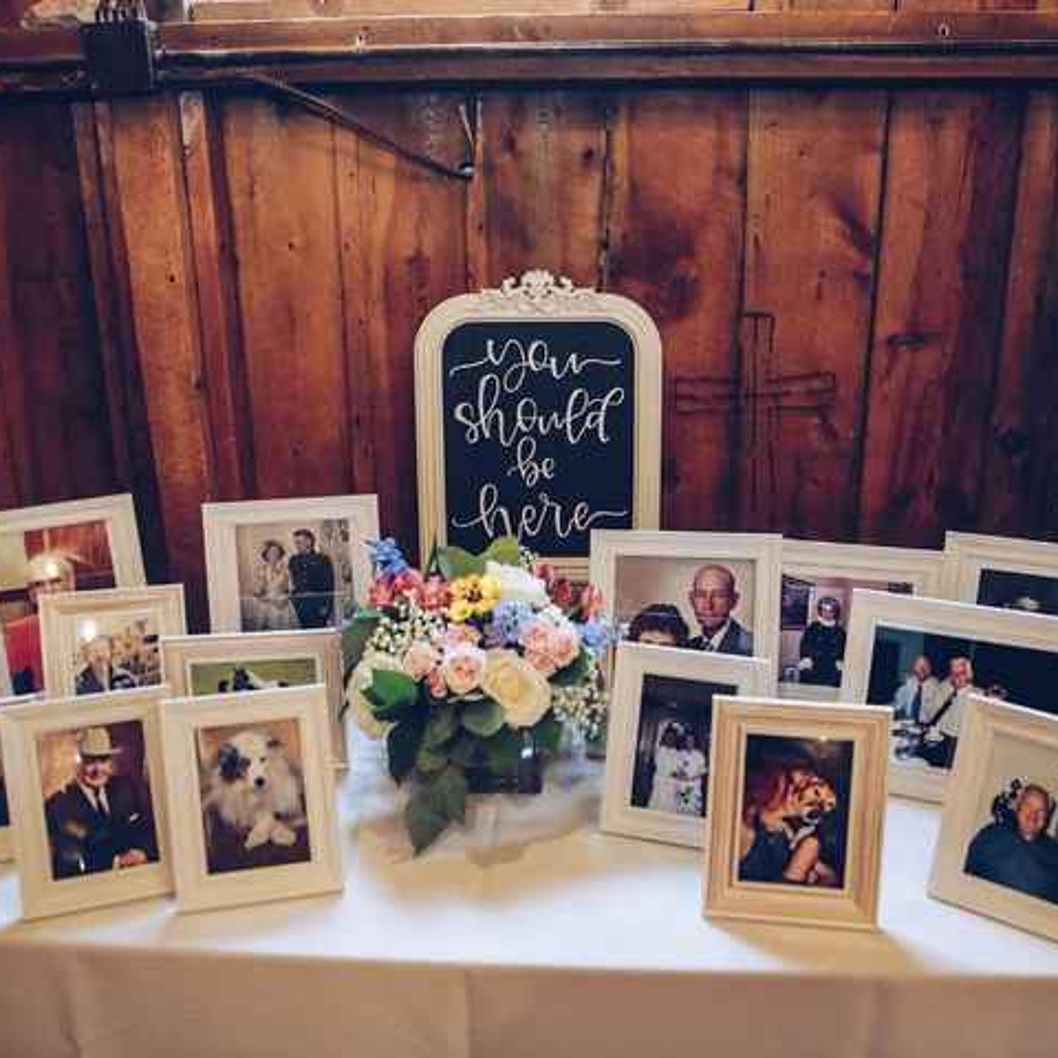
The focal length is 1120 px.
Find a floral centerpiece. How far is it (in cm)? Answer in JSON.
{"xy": [472, 673], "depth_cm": 96.4}
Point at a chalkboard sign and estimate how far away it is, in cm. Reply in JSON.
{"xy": [536, 417], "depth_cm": 124.3}
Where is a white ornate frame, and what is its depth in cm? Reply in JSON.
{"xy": [532, 309], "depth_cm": 121.8}
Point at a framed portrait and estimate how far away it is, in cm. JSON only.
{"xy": [959, 671], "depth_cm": 103.6}
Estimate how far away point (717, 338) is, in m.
1.25
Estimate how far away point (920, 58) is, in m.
1.12
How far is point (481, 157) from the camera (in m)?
1.20
